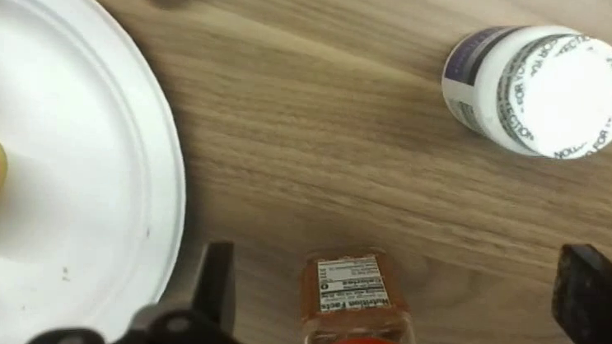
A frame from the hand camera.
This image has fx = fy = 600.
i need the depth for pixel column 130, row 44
Approximately 25.7 cm.
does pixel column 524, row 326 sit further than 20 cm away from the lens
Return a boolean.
True
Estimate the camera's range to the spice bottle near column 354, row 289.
Approximately 24.6 cm.
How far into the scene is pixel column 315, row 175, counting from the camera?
Approximately 28.9 cm.
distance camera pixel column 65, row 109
Approximately 27.9 cm.
